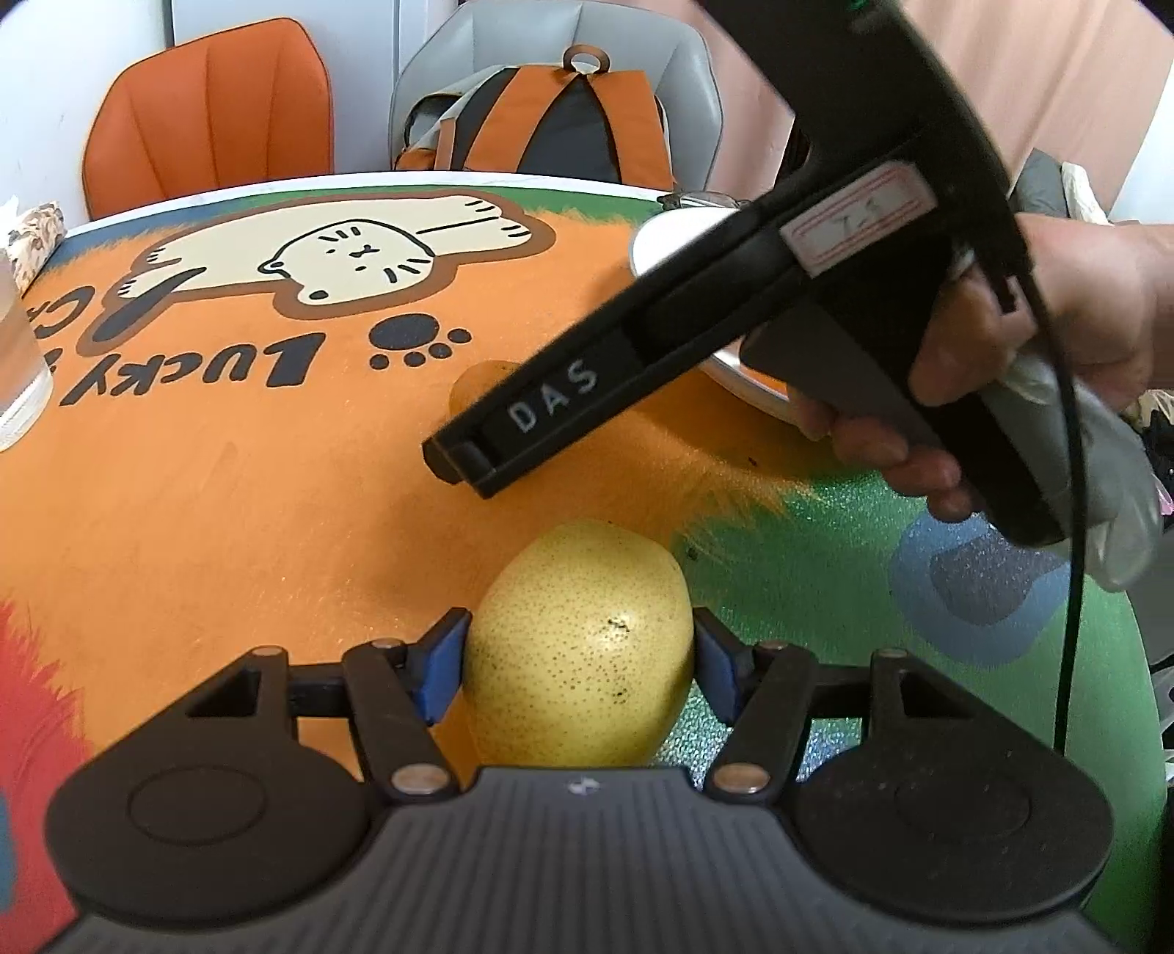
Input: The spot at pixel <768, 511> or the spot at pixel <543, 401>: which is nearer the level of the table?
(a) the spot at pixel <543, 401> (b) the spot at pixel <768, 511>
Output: b
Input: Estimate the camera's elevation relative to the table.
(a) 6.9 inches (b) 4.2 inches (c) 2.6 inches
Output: a
